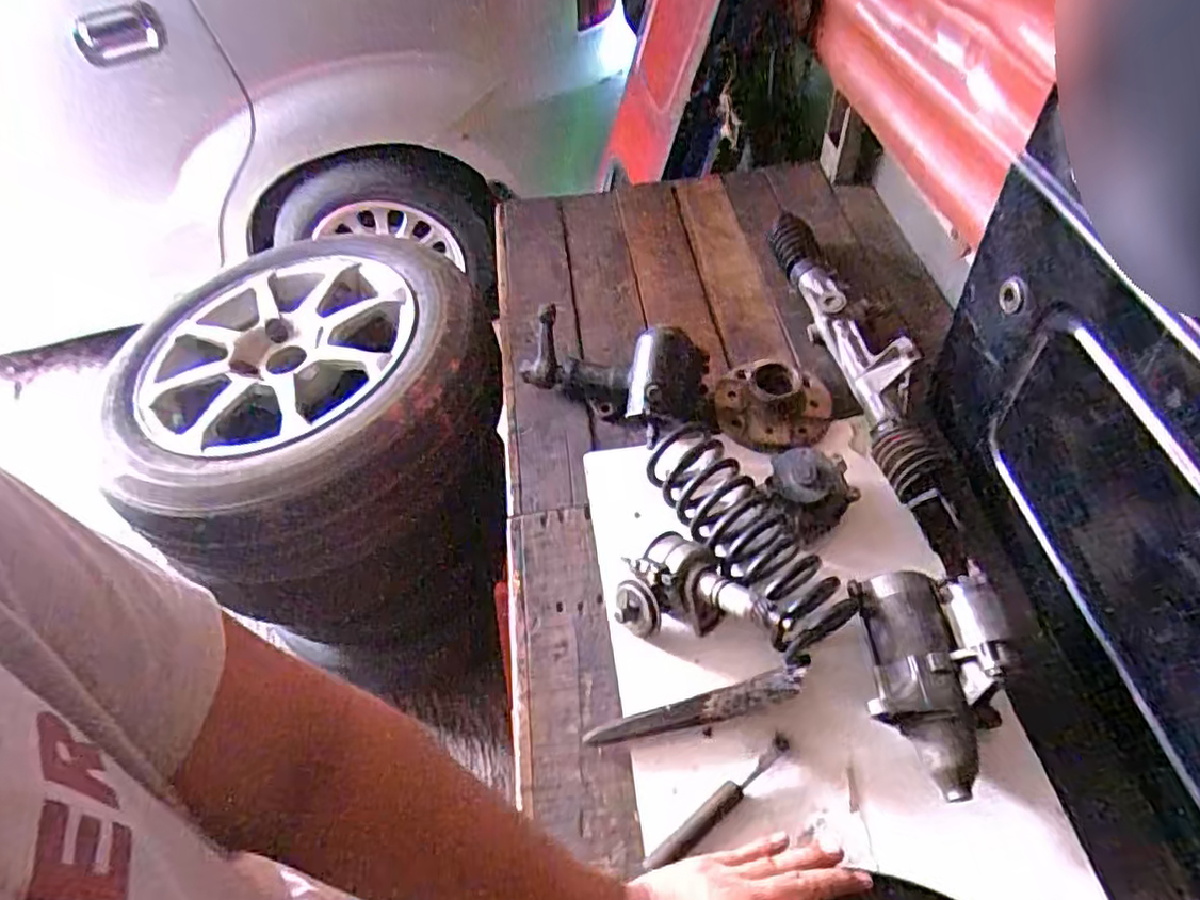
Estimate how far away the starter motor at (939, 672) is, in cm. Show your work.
Opposite edges: (920, 571), (958, 802)
Real span across the view ~ 21.0 cm
Span in pixels = sqrt((958 - 920)**2 + (802 - 571)**2) = 234 px
Focal length ~ 710 px
Distance from the camera = focal length * real span / span in pixels = 710 * 21.0 / 234 = 63.7 cm
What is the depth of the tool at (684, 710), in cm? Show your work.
Opposite edges: (586, 745), (806, 674)
Real span across the view ~ 21.4 cm
Span in pixels = sqrt((806 - 586)**2 + (745 - 674)**2) = 231 px
Distance from the camera = focal length * real span / span in pixels = 710 * 21.4 / 231 = 65.8 cm
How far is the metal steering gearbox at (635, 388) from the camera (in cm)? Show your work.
Opposite edges: (519, 371), (711, 408)
Real span across the view ~ 24.5 cm
Span in pixels = sqrt((711 - 519)**2 + (408 - 371)**2) = 196 px
Distance from the camera = focal length * real span / span in pixels = 710 * 24.5 / 196 = 88.8 cm
